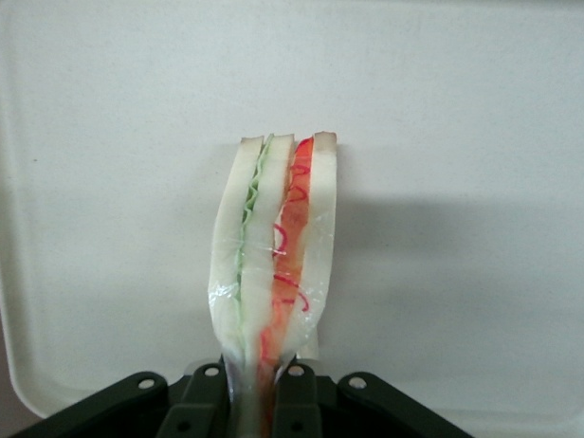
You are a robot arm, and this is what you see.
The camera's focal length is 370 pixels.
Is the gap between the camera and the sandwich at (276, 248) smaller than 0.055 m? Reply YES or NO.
NO
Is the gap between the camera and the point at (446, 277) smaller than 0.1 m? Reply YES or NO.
NO
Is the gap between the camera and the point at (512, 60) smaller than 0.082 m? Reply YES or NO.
NO
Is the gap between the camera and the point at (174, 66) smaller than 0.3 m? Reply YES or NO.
YES
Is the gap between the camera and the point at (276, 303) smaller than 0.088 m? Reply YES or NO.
NO
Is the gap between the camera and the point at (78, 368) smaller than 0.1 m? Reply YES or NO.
NO
